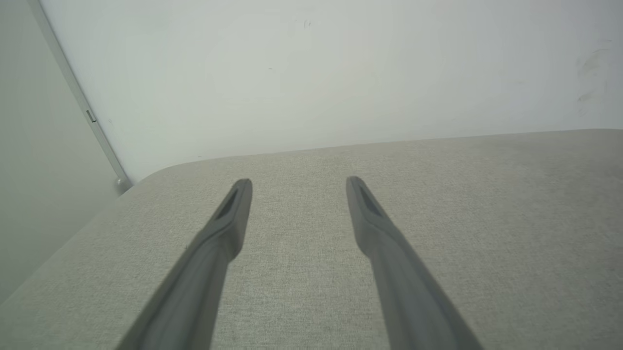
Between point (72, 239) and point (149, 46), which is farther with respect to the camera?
point (149, 46)

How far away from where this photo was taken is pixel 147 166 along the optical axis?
2.576 ft

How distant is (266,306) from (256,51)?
1.892 ft

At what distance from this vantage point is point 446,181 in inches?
13.55

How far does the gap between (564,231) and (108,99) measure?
99.4 cm

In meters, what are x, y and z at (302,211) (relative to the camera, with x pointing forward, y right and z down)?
(0.319, -0.012, 0.059)

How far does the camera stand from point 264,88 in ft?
2.11

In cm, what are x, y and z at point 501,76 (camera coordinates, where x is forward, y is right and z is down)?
(61.1, 49.7, -24.1)

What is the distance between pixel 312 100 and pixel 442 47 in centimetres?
34.9

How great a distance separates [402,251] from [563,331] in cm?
22.5

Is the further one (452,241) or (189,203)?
(189,203)

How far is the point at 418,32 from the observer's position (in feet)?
1.86

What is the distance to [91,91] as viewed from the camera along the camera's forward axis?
65.7 cm

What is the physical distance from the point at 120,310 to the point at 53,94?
67.6 centimetres

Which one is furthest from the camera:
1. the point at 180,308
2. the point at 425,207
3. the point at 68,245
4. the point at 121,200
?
the point at 121,200

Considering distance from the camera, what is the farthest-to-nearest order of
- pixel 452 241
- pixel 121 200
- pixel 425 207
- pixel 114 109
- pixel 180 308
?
pixel 114 109
pixel 121 200
pixel 425 207
pixel 452 241
pixel 180 308

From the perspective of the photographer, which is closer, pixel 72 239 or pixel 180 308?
pixel 180 308

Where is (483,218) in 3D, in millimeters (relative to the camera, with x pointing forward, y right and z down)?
(272, 198, 59)

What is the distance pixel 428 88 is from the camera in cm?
63.3

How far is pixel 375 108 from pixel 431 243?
1.583ft

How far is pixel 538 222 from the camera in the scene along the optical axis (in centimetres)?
25.8

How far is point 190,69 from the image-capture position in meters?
0.62

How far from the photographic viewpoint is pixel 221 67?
62.0 cm
